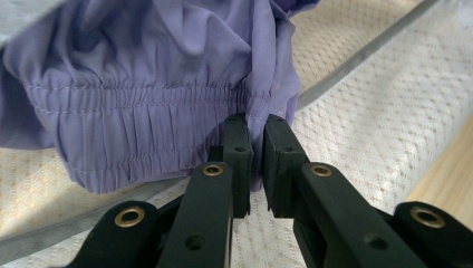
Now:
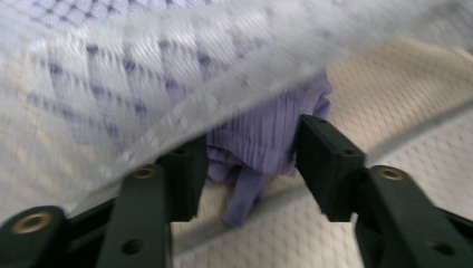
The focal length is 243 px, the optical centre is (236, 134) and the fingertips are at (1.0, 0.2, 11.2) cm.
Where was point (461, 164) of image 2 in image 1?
[376, 97]
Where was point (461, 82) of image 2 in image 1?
[373, 22]
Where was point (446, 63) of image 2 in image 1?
[359, 3]
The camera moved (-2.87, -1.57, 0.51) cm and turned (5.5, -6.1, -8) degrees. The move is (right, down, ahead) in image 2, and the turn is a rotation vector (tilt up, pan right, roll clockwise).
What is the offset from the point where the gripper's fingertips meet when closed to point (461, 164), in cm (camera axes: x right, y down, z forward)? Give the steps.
Match in image 1: (376, 97)
Lens distortion: small
Corrected for the turn = (376, 97) rotated by (-5.5, 6.1, 8) degrees = (414, 142)
Shift in x = 414 - 461 = -47 px
Pixels from centre = 414 - 236 = 178 px
Depth = (focal length · move right - pixels from centre · move ahead) / shift = (243 · (-2.87) - 178 · 0.51) / (-47) = (-697.41 - 90.78) / (-47) = -788.19 / (-47) = 16.8 cm
Right of the camera = (x - centre x) · depth / focal length = (461 - 236) · 16.8 / 243 = 15.6 cm
Down from the camera = (y - centre y) · depth / focal length = (164 - 134) · 16.8 / 243 = 2.1 cm
From the fingertips = (right, down, depth) - fingertips = (15.6, 2.1, 16.8) - (1.0, 0.2, 11.2) = (14.6, 1.9, 5.6) cm
If I closed now, would that point be between the fingertips? no
